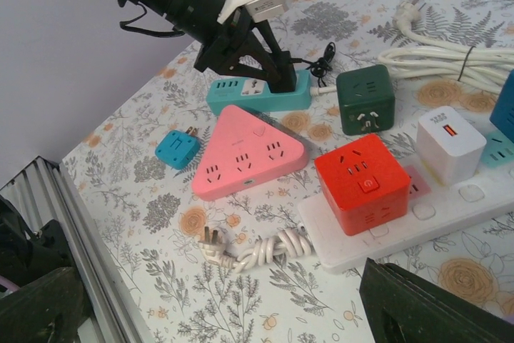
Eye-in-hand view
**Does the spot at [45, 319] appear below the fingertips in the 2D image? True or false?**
true

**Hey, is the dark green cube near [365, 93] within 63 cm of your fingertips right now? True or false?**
true

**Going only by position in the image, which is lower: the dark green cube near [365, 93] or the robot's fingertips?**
the robot's fingertips

